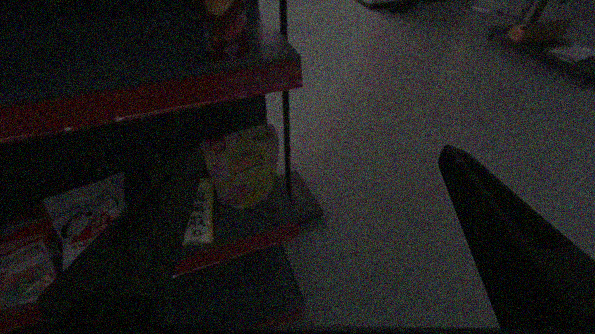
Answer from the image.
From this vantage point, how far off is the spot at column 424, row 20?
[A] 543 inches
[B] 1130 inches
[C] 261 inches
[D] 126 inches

D

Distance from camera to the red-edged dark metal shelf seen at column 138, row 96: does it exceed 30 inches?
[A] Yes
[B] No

B

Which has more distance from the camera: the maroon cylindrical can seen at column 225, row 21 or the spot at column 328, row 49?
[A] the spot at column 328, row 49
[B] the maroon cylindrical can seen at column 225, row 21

A

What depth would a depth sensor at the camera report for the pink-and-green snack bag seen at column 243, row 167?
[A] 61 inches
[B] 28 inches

B

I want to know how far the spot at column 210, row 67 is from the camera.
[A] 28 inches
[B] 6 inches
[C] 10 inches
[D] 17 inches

D

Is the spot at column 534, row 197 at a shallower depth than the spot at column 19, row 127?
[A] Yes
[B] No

B

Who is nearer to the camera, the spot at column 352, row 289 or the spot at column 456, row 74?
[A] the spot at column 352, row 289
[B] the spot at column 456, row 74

A

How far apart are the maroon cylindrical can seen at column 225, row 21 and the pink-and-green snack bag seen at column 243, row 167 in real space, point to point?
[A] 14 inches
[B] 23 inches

A

